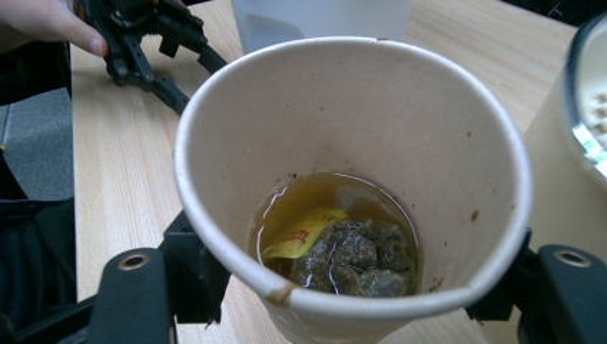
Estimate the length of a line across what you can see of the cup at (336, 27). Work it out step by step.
Real size ~ 17.3 cm
Edges: (236, 27), (404, 27)
Size in the image = 404 - 236 = 168 px
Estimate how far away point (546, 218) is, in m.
0.112
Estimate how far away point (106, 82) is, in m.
0.369
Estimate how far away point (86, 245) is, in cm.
22.1
